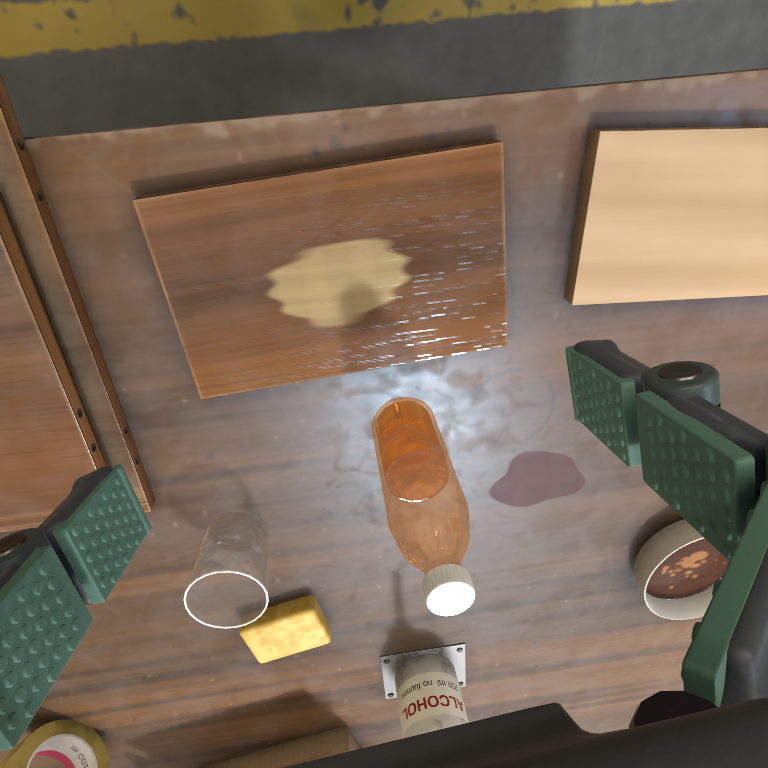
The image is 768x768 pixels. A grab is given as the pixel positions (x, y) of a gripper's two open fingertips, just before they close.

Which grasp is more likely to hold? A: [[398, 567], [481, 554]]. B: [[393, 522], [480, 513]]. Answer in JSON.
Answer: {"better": "A", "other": "misses"}

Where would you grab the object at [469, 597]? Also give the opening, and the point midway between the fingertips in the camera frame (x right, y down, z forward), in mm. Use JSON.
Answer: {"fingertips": [[400, 570], [479, 549]], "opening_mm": 52, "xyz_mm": [36, 112, 348]}

